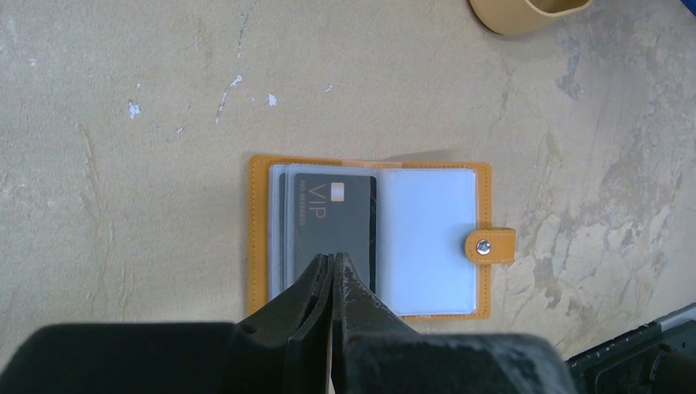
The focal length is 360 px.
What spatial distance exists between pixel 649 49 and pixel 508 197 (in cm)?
25.8

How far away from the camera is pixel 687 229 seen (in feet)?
1.32

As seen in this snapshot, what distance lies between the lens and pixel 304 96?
218 mm

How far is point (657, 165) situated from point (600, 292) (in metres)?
0.16

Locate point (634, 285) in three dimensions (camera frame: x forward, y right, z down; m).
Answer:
(0.362, 0.296, 0.092)

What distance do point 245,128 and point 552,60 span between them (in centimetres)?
27.2

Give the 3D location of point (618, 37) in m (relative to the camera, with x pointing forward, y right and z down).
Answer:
(0.350, 0.268, -0.158)

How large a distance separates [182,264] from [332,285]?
0.12 metres

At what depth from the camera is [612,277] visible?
34.5 cm

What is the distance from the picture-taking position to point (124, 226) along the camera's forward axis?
0.18m

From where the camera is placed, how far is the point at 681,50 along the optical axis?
1.301 ft

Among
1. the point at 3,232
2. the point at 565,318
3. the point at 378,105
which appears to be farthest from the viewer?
the point at 565,318

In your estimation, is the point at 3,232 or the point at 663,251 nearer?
the point at 3,232

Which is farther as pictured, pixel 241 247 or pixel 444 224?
pixel 444 224

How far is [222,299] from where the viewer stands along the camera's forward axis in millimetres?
198

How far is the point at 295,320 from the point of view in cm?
7.7

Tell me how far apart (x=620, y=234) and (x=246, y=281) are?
360 mm

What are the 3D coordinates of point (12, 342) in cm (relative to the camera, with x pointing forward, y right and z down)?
(16.2, -15.1, 6.6)

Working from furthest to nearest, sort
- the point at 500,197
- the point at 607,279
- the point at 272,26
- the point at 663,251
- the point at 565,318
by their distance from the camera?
1. the point at 663,251
2. the point at 607,279
3. the point at 565,318
4. the point at 500,197
5. the point at 272,26

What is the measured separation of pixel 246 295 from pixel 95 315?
72mm

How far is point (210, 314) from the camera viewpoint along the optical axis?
19.6 centimetres

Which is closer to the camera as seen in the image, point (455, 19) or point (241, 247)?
point (241, 247)

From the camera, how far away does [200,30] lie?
7.66 inches
